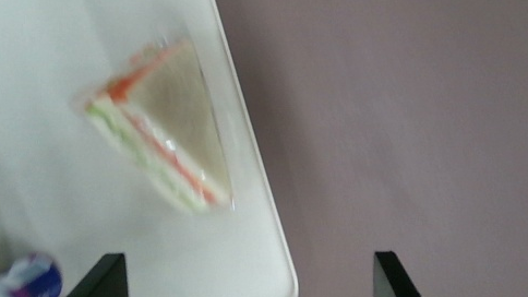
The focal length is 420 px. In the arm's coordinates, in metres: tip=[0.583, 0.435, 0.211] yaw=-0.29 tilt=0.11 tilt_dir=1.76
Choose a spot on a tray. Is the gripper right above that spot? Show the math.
Tray: at (48, 34)
Spot straight below the gripper: (284, 165)
Gap right in the image ≈ -0.211 m
Gap up in the image ≈ 0.122 m
Image right, in the arm's axes = (cos(yaw), sin(yaw)) = (cos(-0.29), sin(-0.29)) = (0.958, -0.286)
Image up, in the arm's axes = (-sin(yaw), cos(yaw)) = (0.286, 0.958)
Move = gap right * image right + gap up * image up = -0.211 * (0.958, -0.286) + 0.122 * (0.286, 0.958) = (-0.167, 0.177) m
Target = tip + move = (0.583, 0.435) + (-0.167, 0.177) = (0.416, 0.612) m
Length of the move = sqrt((-0.167)^2 + 0.177^2) = 0.243 m
Lined up (within 0.02 m)? 0.243 >= 0.02, so no
